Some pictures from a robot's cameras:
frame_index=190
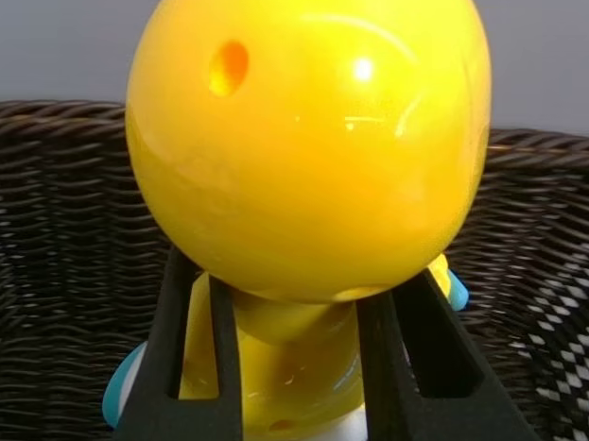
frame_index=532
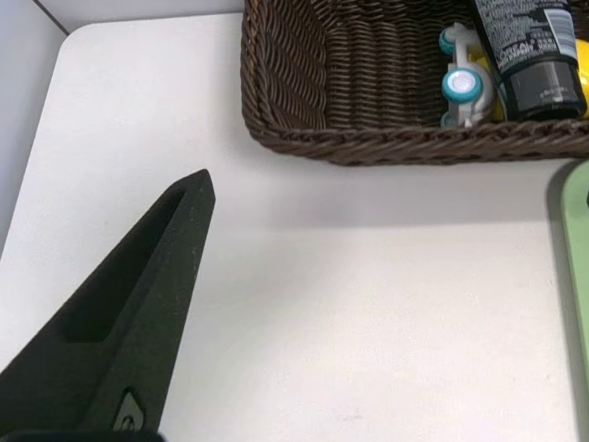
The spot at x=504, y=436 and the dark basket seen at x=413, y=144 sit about 18.9 cm from each other.
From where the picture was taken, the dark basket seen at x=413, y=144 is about 27.6 cm away.
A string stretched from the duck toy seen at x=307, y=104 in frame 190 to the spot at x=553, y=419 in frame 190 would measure 23.1 cm.
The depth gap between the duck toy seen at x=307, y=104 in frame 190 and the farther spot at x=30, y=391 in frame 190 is 15.1 cm.
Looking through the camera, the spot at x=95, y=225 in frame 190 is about 22.6 cm away.
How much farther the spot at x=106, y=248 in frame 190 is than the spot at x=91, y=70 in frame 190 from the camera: 3.1 cm.
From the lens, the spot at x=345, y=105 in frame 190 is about 8.1 cm away.
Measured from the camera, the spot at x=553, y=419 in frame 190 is 26.1 cm away.
